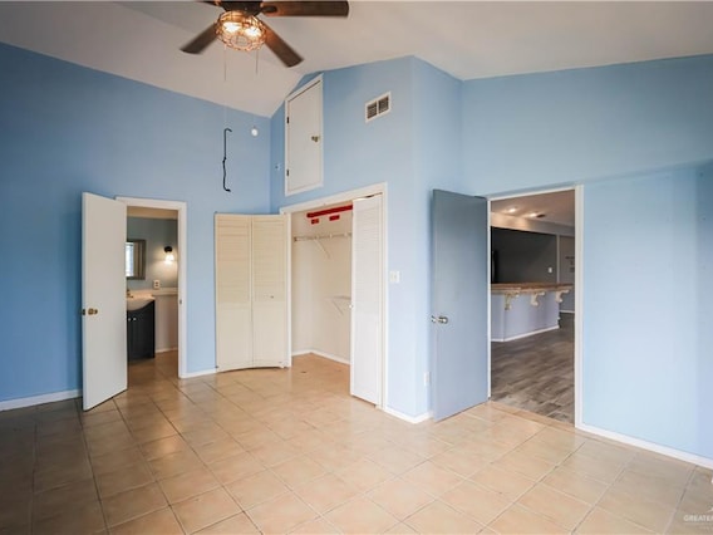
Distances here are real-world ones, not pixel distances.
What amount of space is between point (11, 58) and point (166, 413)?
3.82m

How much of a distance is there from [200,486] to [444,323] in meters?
2.25

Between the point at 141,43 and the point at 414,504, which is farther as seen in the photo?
the point at 141,43

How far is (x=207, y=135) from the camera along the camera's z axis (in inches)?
189

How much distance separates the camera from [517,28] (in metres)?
2.64

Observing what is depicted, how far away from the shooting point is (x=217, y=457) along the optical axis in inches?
106

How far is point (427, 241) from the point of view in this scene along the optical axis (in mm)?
3405

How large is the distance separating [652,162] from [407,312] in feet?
7.04

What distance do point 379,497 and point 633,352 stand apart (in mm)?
2266

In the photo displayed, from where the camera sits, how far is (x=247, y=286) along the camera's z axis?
4.95 metres

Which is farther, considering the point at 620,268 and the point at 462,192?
the point at 462,192

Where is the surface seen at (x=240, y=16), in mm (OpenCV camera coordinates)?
(-747, -1611, 2362)

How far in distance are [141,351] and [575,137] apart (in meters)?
6.12

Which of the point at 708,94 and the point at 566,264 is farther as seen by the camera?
the point at 566,264

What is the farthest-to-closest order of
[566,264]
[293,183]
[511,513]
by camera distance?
[566,264], [293,183], [511,513]

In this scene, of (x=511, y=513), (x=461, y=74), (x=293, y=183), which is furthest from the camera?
(x=293, y=183)

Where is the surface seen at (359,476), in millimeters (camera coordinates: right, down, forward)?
(21, 1393, 2451)

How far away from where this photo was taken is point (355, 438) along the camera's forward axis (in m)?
3.00

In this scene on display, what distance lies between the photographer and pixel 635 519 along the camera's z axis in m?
2.05

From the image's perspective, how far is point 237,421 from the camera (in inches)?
132

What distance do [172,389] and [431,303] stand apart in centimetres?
308

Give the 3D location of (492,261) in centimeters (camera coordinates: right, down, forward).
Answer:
(381, -16, 1032)

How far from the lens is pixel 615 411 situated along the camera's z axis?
299cm
